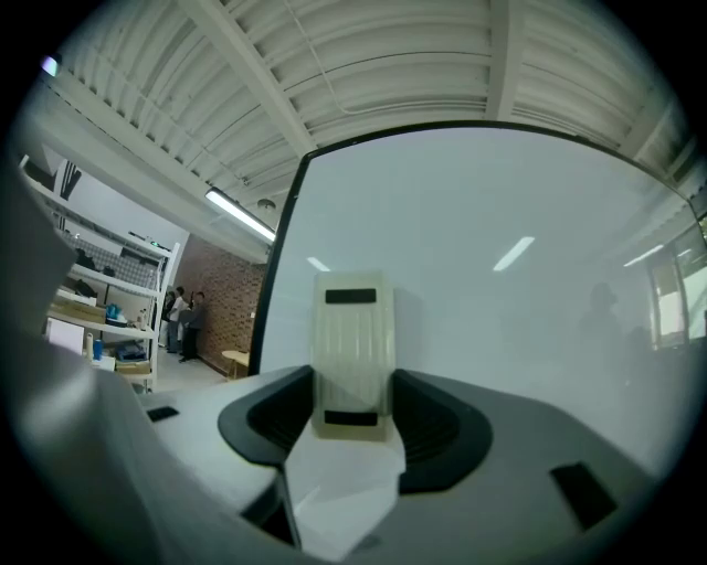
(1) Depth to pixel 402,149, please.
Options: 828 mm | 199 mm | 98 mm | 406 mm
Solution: 199 mm
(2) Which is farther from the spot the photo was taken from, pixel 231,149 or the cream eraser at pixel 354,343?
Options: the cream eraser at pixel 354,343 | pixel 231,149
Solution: pixel 231,149
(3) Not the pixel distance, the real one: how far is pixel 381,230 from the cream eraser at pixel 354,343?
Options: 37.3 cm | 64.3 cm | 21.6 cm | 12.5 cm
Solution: 12.5 cm
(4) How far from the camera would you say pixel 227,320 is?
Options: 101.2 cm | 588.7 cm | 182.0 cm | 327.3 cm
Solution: 327.3 cm
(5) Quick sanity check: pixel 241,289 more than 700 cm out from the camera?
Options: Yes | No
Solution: No
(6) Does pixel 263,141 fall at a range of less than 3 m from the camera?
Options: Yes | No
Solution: Yes
